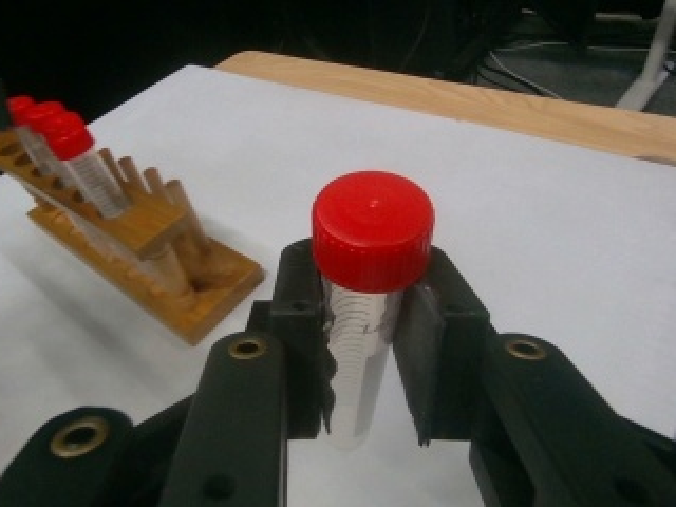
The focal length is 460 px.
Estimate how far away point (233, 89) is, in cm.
54.2
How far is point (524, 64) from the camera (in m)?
1.697
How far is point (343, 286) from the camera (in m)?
0.071
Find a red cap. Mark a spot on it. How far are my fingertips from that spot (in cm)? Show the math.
Where the fingertips would meet: at (350, 279), depth ≈ 11.2 cm
Red cap: at (372, 210), depth ≈ 7.0 cm
Forward = object depth − fingertip depth = 7.0 − 11.2 = -4.2 cm
Right of the fingertips ≈ 0.0 cm
Down from the fingertips ≈ -1.3 cm
Total distance = √(forward² + right² + down²) = √((-4.2)² + 0.0² + (-1.3)²) = 4.4 cm
